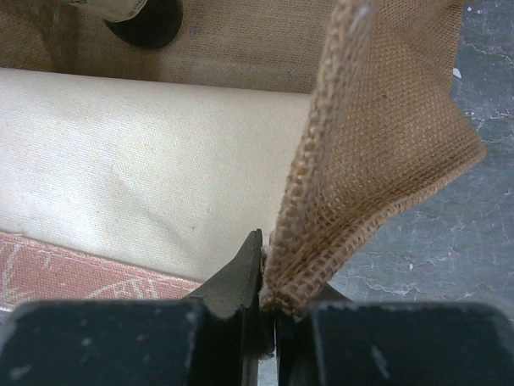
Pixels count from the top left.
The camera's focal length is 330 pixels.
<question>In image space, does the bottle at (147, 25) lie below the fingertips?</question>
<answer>No.</answer>
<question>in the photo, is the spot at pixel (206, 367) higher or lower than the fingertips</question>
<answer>Lower.</answer>
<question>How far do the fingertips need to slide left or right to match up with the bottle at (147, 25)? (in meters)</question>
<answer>0.092 m left.</answer>
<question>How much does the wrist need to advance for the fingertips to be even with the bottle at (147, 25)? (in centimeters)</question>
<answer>Roughly 18.4 cm.</answer>
